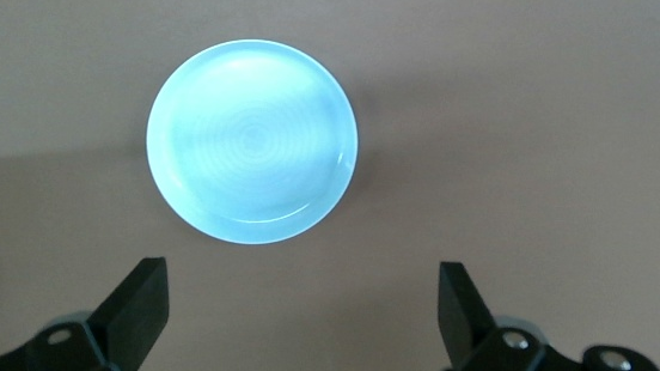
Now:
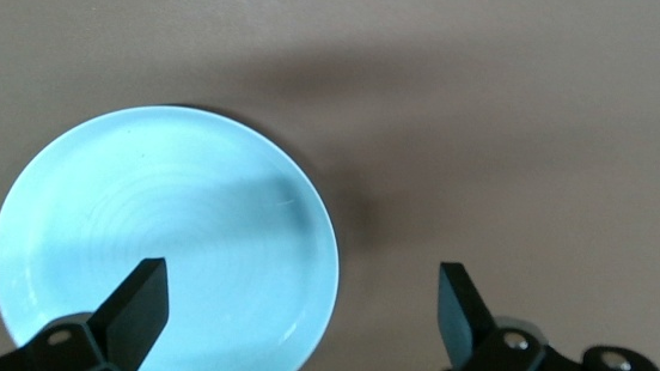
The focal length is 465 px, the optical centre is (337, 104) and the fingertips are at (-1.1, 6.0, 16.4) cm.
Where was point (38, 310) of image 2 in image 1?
[170, 175]
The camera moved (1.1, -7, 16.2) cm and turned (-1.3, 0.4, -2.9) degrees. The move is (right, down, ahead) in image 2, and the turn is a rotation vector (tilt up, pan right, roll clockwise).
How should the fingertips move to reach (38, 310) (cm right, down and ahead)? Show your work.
Match in image 1: (170, 175)
Lens distortion: small
Without the rotation = (170, 175) rotated by (1.3, -0.4, 2.9) degrees = (164, 156)
Parallax in y = 156 - 310 = -154 px
Pixels from centre = 156 - 104 = 52 px
Depth = (focal length · move down - pixels from centre · move ahead) / parallax = (465 · (-7) - 52 · 16.2) / (-154) = (-3255 - 842.4) / (-154) = -4097.4 / (-154) = 26.6 cm
Right of the camera ≈ -17.4 cm
Down from the camera ≈ 11.9 cm
From the fingertips = (right, down, depth) - fingertips = (-17.4, 11.9, 26.6) - (-1.1, 6.0, 16.4) = (-16.3, 5.9, 10.2) cm
Would the fingertips close on that exact spot? no
